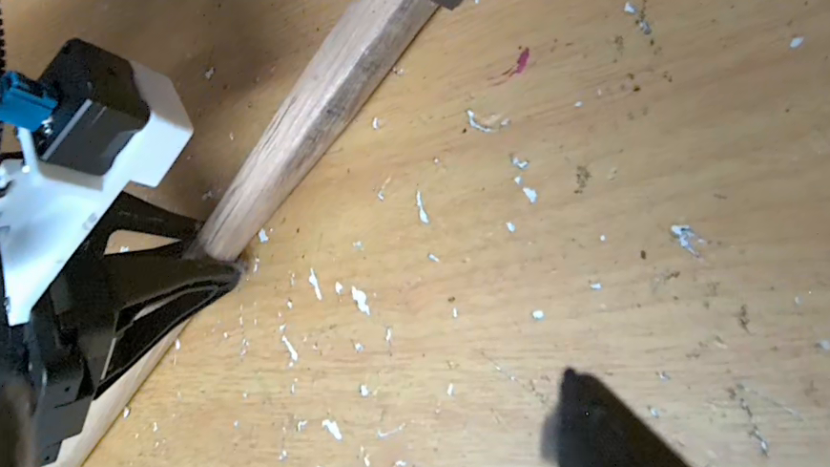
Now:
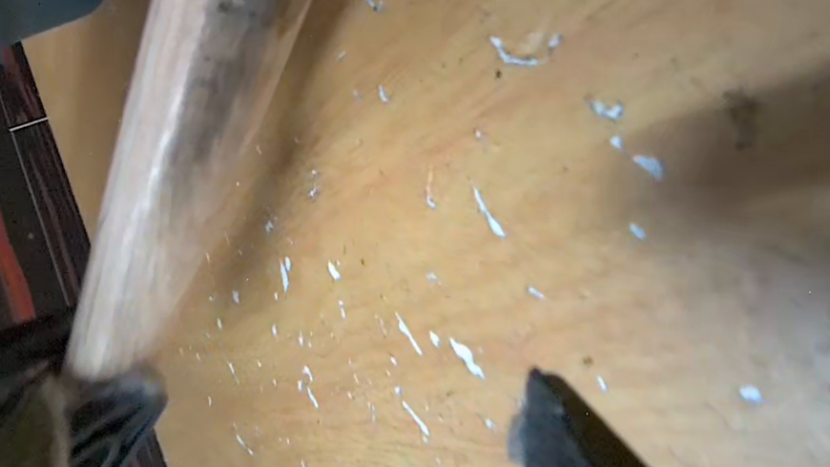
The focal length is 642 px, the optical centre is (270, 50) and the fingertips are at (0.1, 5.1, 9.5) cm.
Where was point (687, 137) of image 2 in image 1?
[554, 183]
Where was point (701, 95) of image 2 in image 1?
[567, 165]
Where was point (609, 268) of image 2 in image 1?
[487, 245]
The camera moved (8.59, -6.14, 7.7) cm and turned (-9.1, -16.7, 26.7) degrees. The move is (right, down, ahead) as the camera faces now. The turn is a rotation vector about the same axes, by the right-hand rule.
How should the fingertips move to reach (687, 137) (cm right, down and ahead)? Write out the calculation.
In image 1: (554, 183)
Lens distortion: small
Without the rotation = (554, 183) rotated by (9.1, 16.7, -26.7) degrees = (824, -120)
Parallax in y = -120 - 137 = -257 px
Pixels from centre = -120 - 50 = -170 px
Depth = (focal length × move down - pixels from centre × move ahead) / parallax = (642 × (-6.14) - (-170) × 7.7) / (-257) = (-3941.88 - (-1309)) / (-257) = -2632.88 / (-257) = 10.2 cm
Right of the camera = (x - centre x) × depth / focal length = (687 - 270) × 10.2 / 642 = 6.6 cm
Down from the camera = (y - centre y) × depth / focal length = (137 - 50) × 10.2 / 642 = 1.4 cm
From the fingertips = (right, down, depth) - fingertips = (6.6, 1.4, 10.2) - (0.1, 5.1, 9.5) = (6.5, -3.7, 0.7) cm
Would closing now pinch that exact spot? no
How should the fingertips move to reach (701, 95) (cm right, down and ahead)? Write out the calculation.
In image 1: (567, 165)
Lens distortion: small
Without the rotation = (567, 165) rotated by (9.1, 16.7, -26.7) degrees = (834, -148)
Parallax in y = -148 - 95 = -243 px
Pixels from centre = -148 - 50 = -198 px
Depth = (focal length × move down - pixels from centre × move ahead) / parallax = (642 × (-6.14) - (-198) × 7.7) / (-243) = (-3941.88 - (-1524.6)) / (-243) = -2417.28 / (-243) = 9.9 cm
Right of the camera = (x - centre x) × depth / focal length = (701 - 270) × 9.9 / 642 = 6.6 cm
Down from the camera = (y - centre y) × depth / focal length = (95 - 50) × 9.9 / 642 = 0.7 cm
From the fingertips = (right, down, depth) - fingertips = (6.6, 0.7, 9.9) - (0.1, 5.1, 9.5) = (6.5, -4.4, 0.4) cm
Would closing now pinch that exact spot? no
